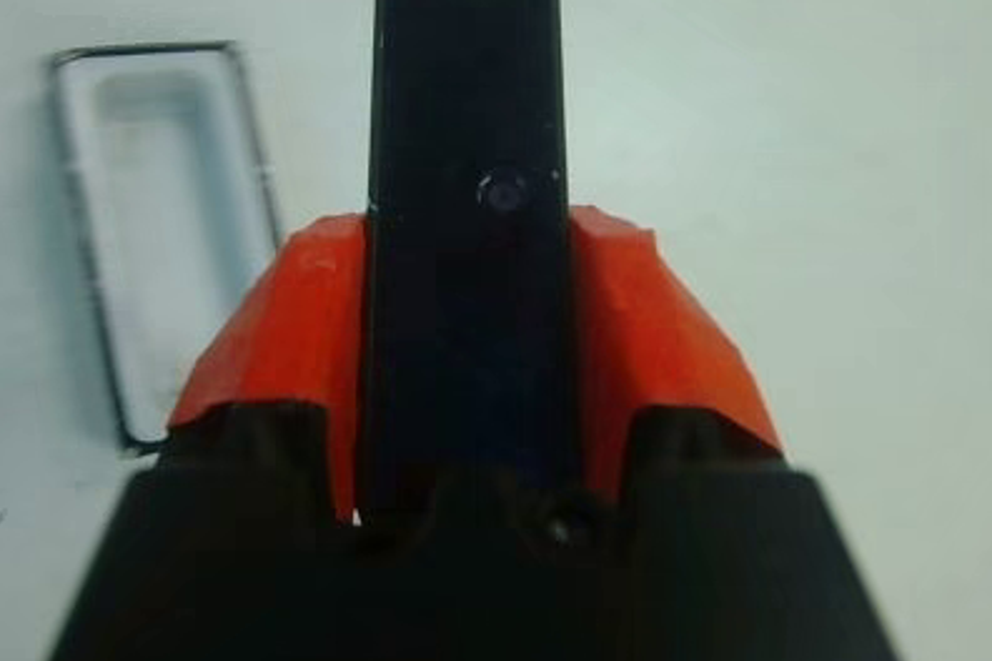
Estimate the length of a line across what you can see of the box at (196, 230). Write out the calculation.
Real span ~ 4.8 cm
Opposite edges: (86, 253), (275, 214)
Apparent span = sqrt((275 - 86)**2 + (253 - 214)**2) = 193 px
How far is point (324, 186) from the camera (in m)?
0.234
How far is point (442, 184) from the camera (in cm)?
10.7
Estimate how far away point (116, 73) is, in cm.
19.8
